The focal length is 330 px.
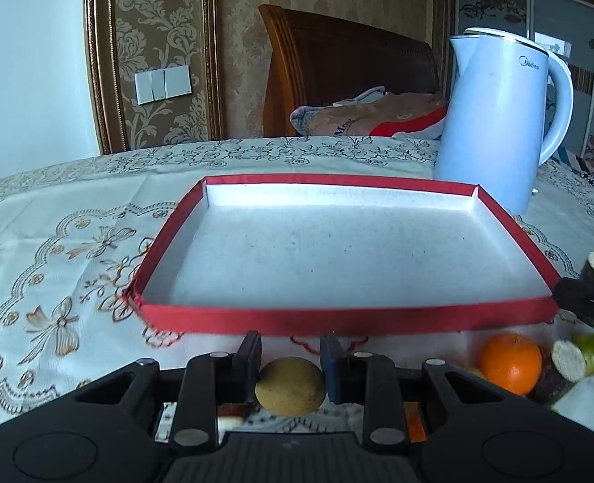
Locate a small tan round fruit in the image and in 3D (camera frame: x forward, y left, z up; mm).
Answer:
(290, 386), at (123, 2, -57)

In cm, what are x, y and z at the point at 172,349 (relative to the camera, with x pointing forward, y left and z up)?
(19.9, 8.1, -7.0)

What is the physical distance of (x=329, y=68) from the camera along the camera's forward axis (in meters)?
1.26

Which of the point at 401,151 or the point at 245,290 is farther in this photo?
the point at 401,151

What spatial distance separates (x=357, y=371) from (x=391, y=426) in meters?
0.04

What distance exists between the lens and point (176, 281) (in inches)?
9.96

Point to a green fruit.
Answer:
(593, 353)

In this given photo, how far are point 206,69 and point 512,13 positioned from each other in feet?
10.93

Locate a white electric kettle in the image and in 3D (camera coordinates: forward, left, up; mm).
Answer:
[499,122], at (337, -247, 148)

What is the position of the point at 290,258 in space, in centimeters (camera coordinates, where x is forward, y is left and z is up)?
(28.4, 0.6, -1.4)

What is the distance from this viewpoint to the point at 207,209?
35.0cm

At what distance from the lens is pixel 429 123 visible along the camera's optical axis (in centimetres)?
136.4

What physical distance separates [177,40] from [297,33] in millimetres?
501

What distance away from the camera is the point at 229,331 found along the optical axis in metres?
0.21

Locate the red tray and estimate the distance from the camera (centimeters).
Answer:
[338, 321], 20.2 centimeters

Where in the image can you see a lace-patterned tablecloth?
[48, 274]

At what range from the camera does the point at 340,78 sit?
4.331 ft

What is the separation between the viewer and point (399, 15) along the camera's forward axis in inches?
70.19

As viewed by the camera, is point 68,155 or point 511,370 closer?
point 511,370

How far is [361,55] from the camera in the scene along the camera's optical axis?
1442 mm

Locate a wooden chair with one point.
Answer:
(338, 73)

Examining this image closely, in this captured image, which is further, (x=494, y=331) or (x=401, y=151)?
(x=401, y=151)

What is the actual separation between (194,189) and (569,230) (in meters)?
0.48
